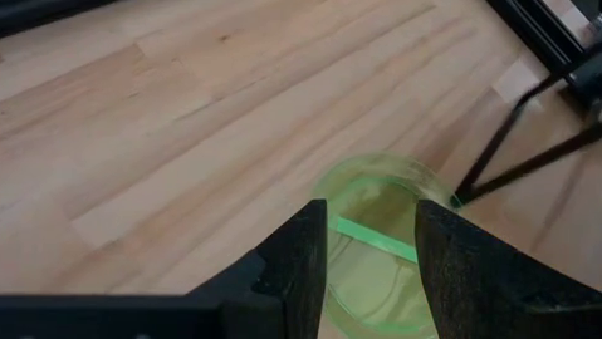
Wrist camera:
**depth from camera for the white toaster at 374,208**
I can't see the white toaster here.

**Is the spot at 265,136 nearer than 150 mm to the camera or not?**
no

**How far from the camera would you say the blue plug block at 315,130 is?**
This image doesn't seem to have a blue plug block in it.

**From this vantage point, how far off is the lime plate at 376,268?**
315 mm or so.

